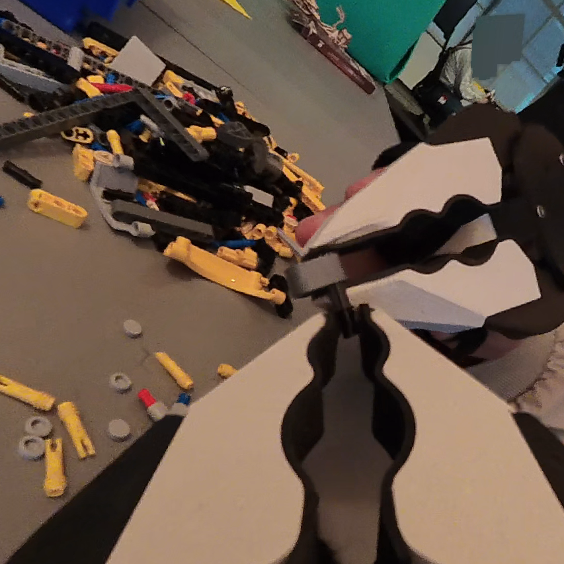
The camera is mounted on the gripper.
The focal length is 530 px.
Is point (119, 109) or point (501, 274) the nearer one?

point (501, 274)

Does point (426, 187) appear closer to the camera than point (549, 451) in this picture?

no

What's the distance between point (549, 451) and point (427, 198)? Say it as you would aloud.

eleven centimetres

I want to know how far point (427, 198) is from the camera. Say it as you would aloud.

seventeen centimetres

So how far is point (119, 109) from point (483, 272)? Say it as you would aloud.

twenty-four centimetres

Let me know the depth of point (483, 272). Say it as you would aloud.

eighteen centimetres

